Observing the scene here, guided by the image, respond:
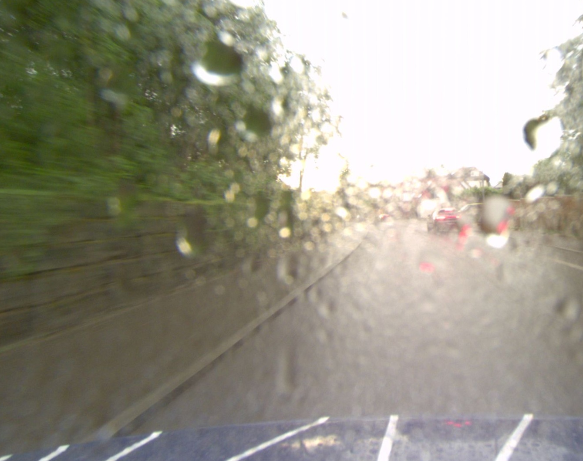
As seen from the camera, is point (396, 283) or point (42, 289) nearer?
point (42, 289)

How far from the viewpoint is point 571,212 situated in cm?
1568

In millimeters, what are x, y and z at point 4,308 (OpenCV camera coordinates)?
(-3112, 879, 5631)

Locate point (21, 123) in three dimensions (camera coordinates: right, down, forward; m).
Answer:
(-3.74, -1.58, 7.02)

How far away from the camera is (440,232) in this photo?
930 inches

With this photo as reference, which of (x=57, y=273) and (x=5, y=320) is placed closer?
(x=5, y=320)

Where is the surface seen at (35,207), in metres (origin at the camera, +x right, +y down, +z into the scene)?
(-3.25, -0.33, 6.43)

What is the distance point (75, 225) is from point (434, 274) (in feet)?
23.8

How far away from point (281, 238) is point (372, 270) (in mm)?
5011

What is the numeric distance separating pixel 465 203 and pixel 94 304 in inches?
1606

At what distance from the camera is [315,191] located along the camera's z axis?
24.3 metres

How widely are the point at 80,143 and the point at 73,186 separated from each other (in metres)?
0.75

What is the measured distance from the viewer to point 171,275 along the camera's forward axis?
8747 mm

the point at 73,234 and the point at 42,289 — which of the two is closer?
the point at 42,289

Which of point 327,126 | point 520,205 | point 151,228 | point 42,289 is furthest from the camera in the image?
point 327,126

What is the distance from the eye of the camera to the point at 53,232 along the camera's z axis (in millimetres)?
6510

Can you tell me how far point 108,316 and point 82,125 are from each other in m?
3.20

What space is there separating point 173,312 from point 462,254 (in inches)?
391

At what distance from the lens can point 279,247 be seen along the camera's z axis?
15.3 metres

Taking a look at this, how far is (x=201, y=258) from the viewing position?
9824 mm

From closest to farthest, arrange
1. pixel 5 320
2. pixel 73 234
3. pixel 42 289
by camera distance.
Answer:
pixel 5 320
pixel 42 289
pixel 73 234

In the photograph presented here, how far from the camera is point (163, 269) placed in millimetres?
8502

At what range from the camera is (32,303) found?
5.98m
